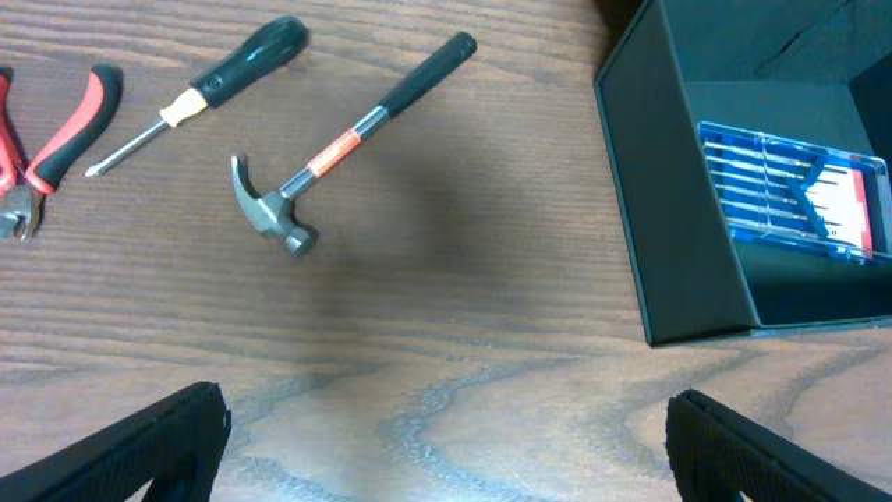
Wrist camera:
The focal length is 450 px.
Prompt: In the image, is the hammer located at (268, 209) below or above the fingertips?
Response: above

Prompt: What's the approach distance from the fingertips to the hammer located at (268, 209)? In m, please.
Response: 0.158 meters

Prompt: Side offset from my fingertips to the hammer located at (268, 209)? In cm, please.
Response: 9.7 centimeters to the left

